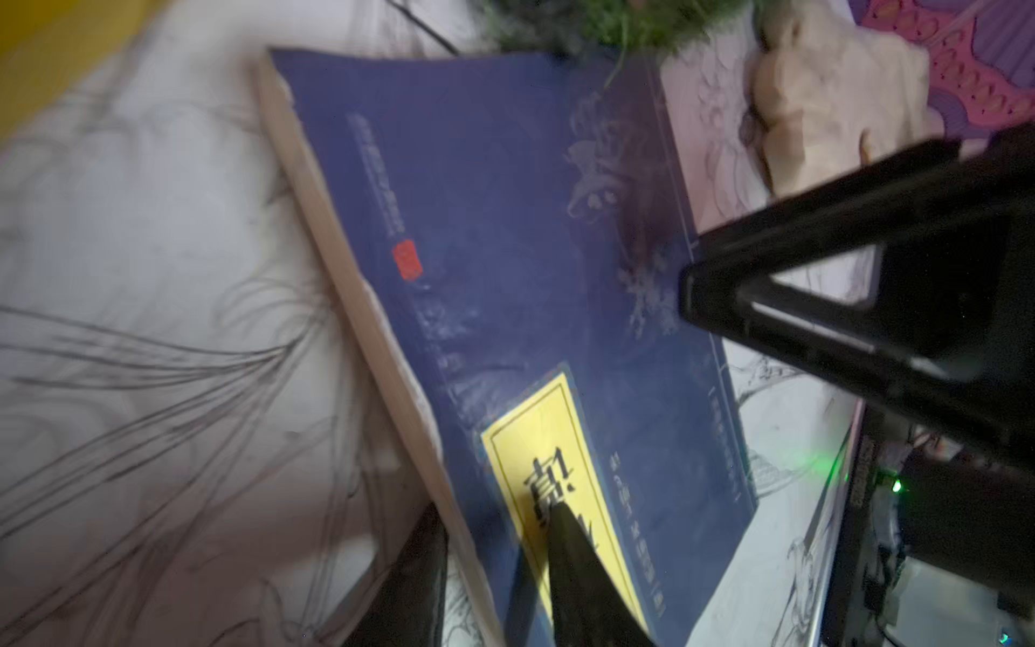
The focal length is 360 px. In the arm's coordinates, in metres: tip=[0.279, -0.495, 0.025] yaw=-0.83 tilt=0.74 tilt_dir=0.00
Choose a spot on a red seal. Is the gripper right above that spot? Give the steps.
Red seal: at (407, 259)
Spot straight below the gripper: (501, 522)
Offset right in the image ≈ -0.027 m
Offset up in the image ≈ 0.060 m
Image right, in the arm's axes = (cos(yaw), sin(yaw)) = (cos(-0.83), sin(-0.83)) = (0.675, -0.738)
Image up, in the arm's axes = (-sin(yaw), cos(yaw)) = (0.738, 0.675)
Move = offset right × image right + offset up × image up = -0.027 × (0.675, -0.738) + 0.060 × (0.738, 0.675) = (0.026, 0.060) m
Target = tip + move = (0.279, -0.495) + (0.026, 0.060) = (0.305, -0.435) m
Distance to move = √(0.026² + 0.060²) = 0.065 m
Lined up (within 0.02 m)? 0.065 ≥ 0.02, so no
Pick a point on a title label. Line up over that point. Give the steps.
Title label: at (532, 436)
Spot straight below the gripper: (501, 522)
Offset right in the image ≈ 0.005 m
Offset up in the image ≈ 0.021 m
Image right, in the arm's axes = (cos(yaw), sin(yaw)) = (cos(-0.83), sin(-0.83)) = (0.675, -0.738)
Image up, in the arm's axes = (-sin(yaw), cos(yaw)) = (0.738, 0.675)
Move = offset right × image right + offset up × image up = 0.005 × (0.675, -0.738) + 0.021 × (0.738, 0.675) = (0.019, 0.010) m
Target = tip + move = (0.279, -0.495) + (0.019, 0.010) = (0.298, -0.485) m
Distance to move = √(0.019² + 0.010²) = 0.021 m
Lined up before moving (within 0.02 m)? 0.021 ≥ 0.02, so no
